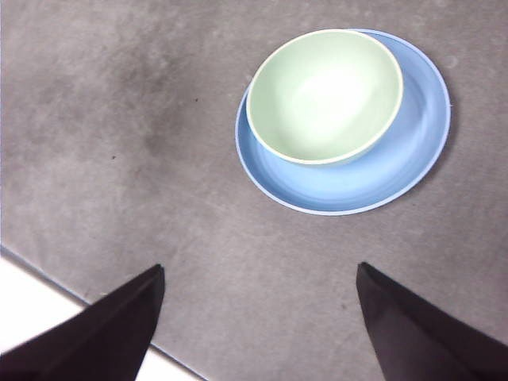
Sorting detections by x ascending, would the blue plate @ (359,186) come after or before an object sitting exactly at the image centre?
A: after B: before
=> A: after
Suppose the blue plate @ (359,186) moved straight down the image without any sideways drift. Would it end up in the right half of the frame?
A: no B: yes
=> B: yes
